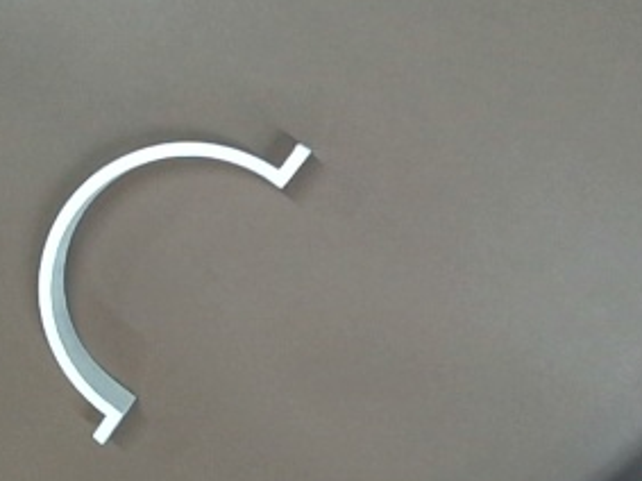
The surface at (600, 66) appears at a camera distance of 48 centimetres.
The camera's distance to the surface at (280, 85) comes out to 48 centimetres.
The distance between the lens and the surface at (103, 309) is 50 centimetres.
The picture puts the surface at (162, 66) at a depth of 48 centimetres.
